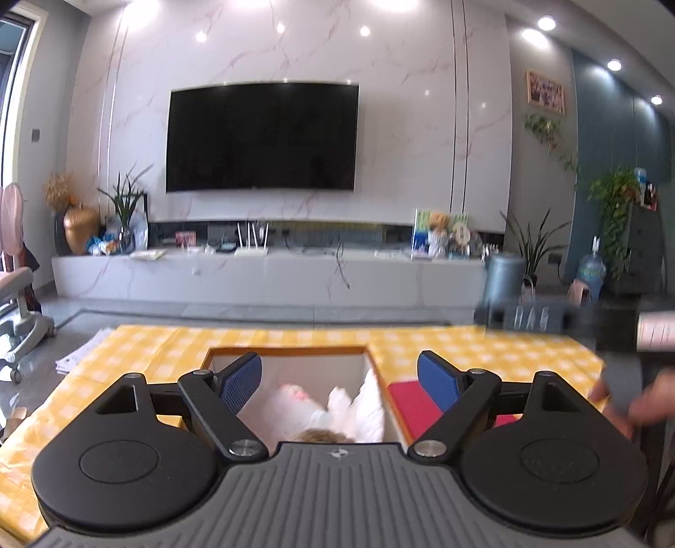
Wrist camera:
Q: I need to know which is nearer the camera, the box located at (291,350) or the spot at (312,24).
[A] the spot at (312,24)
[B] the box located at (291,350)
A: B
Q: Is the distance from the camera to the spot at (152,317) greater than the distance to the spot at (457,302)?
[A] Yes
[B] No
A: B
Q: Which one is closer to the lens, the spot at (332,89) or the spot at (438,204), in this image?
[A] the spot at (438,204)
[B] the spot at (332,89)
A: B
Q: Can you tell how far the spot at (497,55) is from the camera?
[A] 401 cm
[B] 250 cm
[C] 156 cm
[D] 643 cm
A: C
